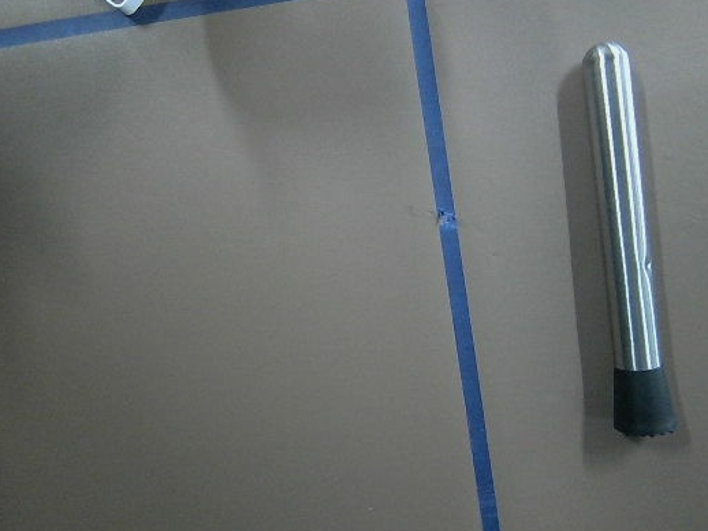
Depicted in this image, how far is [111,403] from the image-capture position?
36.3cm

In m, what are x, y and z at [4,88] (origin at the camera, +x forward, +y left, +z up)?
(0.348, 0.190, 0.097)

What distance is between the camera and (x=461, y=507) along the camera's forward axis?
14.42 inches

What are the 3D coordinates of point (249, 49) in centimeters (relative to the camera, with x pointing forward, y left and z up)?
(34.5, 5.7, 11.7)

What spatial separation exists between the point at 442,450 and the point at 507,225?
0.438ft

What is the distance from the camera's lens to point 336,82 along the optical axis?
1.133 feet

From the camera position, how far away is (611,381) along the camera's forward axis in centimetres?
35.8

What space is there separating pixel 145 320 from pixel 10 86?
147 mm

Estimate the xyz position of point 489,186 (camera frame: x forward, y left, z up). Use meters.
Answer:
(0.349, -0.075, 0.043)

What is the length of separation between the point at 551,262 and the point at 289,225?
0.147m

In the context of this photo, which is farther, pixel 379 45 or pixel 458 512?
pixel 458 512

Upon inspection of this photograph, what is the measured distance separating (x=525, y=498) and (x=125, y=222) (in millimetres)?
275

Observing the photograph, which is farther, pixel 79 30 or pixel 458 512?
pixel 458 512

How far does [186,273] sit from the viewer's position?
356 millimetres

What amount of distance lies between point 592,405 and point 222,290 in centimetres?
21.9

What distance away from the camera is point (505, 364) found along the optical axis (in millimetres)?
358

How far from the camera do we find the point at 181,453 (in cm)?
36.6

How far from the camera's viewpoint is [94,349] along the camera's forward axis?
36.1 centimetres

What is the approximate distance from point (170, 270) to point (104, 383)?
7.5 cm

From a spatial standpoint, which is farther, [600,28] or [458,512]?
[458,512]

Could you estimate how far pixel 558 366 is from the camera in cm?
35.8
